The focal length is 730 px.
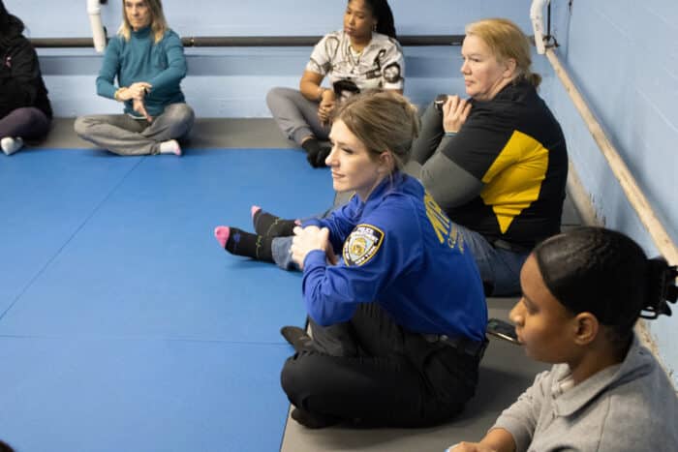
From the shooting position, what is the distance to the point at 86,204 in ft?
13.1

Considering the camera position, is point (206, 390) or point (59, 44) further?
point (59, 44)

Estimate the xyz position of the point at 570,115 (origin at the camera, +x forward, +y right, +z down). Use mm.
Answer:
(4281, 1360, -647)

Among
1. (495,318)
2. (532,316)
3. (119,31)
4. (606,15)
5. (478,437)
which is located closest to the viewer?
(532,316)

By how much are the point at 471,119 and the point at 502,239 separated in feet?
1.59

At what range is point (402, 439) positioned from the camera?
222 centimetres

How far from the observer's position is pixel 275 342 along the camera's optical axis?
277cm

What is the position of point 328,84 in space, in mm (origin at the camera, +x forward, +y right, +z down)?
(5219, -73, -1010)

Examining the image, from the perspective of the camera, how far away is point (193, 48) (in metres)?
5.29

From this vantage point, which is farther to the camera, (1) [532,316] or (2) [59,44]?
(2) [59,44]

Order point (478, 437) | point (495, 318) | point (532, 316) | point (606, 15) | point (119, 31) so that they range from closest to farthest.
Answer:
point (532, 316) < point (478, 437) < point (495, 318) < point (606, 15) < point (119, 31)

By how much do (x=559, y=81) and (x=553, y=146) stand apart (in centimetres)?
216

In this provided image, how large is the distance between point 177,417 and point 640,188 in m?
1.90

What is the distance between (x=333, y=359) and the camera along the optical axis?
218 cm

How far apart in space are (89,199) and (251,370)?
1.92 meters

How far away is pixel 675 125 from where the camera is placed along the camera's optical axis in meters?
2.44

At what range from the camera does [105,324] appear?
2.89m

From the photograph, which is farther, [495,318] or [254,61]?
[254,61]

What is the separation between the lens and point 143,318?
293 cm

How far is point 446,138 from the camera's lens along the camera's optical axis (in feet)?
9.84

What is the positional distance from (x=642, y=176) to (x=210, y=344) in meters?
1.77

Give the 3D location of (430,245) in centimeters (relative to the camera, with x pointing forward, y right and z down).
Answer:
(204, 26, 5)

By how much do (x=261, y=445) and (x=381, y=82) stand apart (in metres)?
2.94
